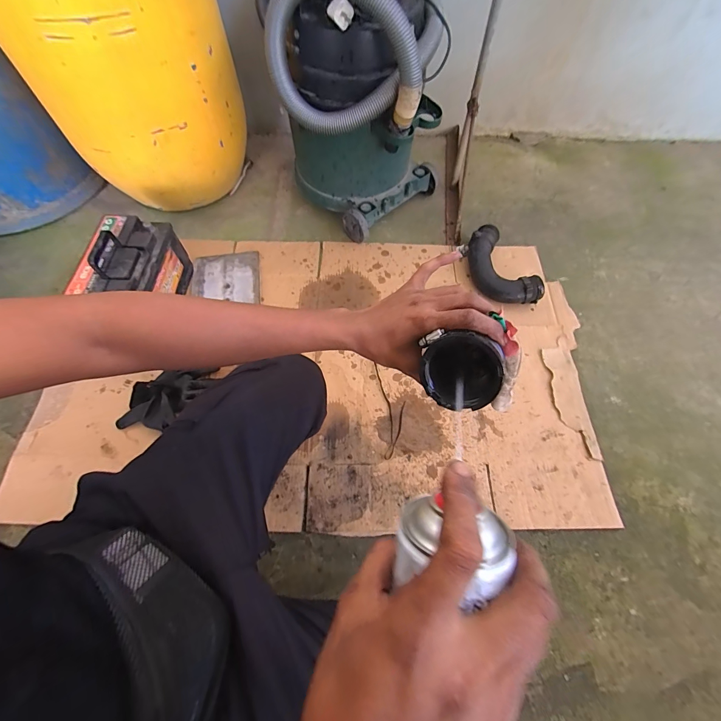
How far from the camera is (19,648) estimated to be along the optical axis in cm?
22.8

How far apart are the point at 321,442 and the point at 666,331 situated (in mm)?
968

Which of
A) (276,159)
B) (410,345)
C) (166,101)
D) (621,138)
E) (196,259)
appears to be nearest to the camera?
(410,345)

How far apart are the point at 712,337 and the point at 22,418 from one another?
1.76 metres

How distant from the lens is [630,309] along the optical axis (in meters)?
0.95

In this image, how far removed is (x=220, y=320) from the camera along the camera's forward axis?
34.1cm

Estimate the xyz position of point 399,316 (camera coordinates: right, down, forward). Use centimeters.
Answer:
(4.3, -4.8, 37.2)

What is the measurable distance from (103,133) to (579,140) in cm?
156.8

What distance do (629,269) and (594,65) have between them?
0.72 metres

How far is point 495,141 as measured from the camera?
1.29 m

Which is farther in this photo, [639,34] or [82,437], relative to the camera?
[639,34]

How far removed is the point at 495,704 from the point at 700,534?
0.88 m

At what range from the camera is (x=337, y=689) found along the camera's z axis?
0.17 m

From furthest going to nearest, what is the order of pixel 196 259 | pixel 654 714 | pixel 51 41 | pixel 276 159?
1. pixel 276 159
2. pixel 196 259
3. pixel 51 41
4. pixel 654 714

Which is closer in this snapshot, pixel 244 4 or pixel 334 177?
pixel 334 177

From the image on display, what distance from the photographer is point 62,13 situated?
2.044 feet

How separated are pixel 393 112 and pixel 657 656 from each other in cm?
120.3

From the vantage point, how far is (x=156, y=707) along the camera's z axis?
29.5cm

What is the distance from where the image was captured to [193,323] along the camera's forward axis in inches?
12.93

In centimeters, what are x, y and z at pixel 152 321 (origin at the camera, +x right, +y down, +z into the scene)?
(-18.9, -3.6, 31.1)

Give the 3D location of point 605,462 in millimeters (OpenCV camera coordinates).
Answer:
(555, 232, 774)

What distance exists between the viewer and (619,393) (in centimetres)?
84.7
